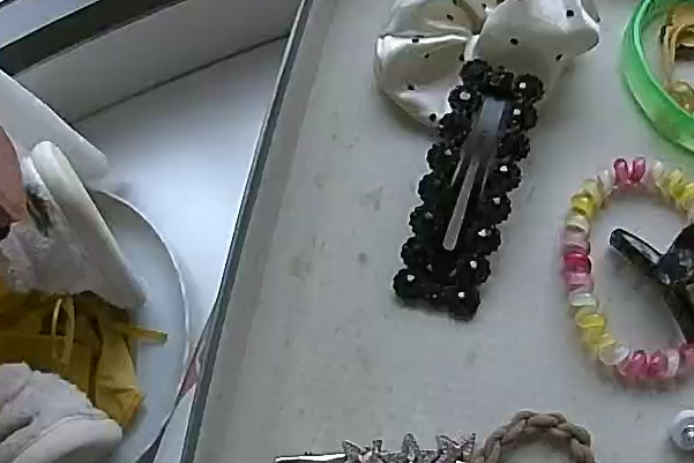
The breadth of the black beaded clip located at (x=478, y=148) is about 2.7 cm.
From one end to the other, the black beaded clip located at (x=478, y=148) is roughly 8.1 cm.
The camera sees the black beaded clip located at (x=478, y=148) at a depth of 21.8 cm.
